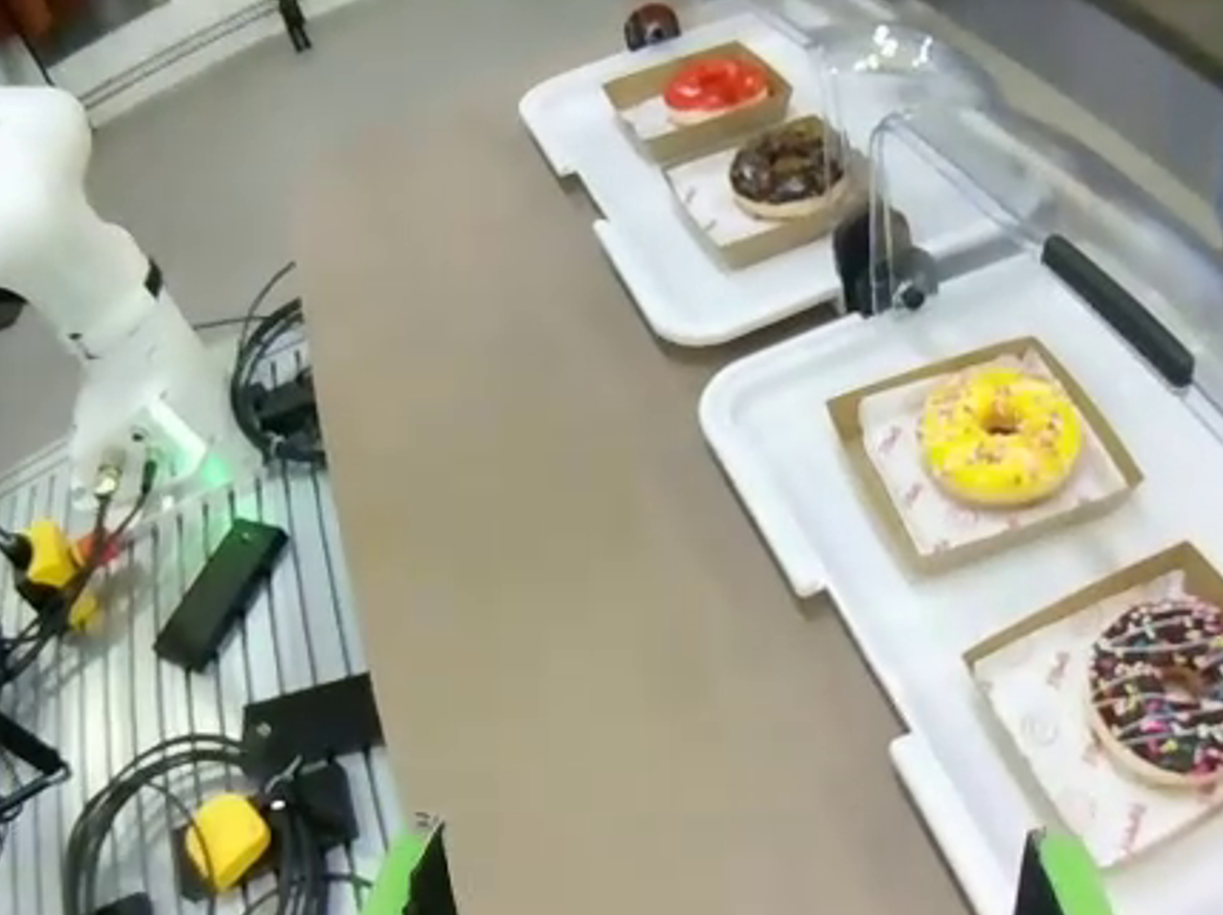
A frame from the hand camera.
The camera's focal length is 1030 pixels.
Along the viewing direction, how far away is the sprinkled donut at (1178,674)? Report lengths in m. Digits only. 0.444
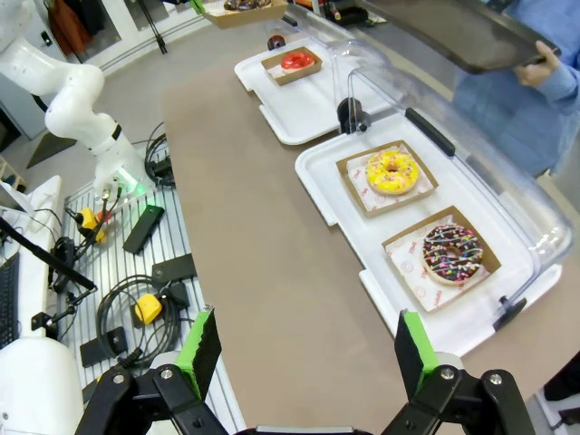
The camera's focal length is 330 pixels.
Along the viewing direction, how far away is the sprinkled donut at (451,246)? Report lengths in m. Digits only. 0.437
